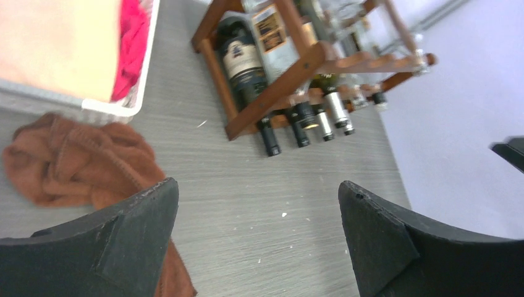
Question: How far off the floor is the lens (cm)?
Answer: 42.7 cm

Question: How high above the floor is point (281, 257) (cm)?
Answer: 0.0 cm

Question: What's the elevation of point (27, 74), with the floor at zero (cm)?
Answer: 7.1 cm

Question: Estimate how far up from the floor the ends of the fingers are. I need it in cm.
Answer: 30.7 cm

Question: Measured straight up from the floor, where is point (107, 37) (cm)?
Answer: 9.5 cm

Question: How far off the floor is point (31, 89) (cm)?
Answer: 7.5 cm

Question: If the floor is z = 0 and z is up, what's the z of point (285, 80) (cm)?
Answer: 19.0 cm

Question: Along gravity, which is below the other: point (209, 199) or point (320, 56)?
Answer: point (209, 199)

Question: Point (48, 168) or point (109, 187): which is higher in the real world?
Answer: point (109, 187)

